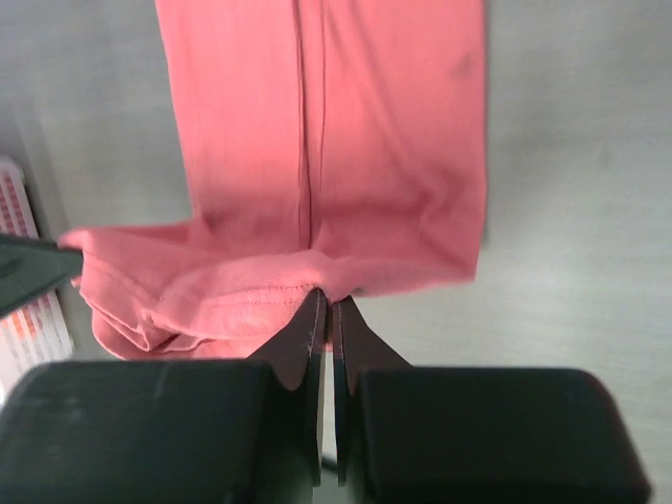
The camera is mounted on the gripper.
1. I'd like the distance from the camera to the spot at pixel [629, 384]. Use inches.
9.4 in
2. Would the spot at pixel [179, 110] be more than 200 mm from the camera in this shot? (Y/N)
Y
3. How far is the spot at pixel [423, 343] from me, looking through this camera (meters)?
0.299 m
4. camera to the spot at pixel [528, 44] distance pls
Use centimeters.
21.3 cm
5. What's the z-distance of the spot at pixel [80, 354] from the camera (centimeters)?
57.5 cm
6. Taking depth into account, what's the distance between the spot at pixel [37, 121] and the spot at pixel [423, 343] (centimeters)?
47.9 cm
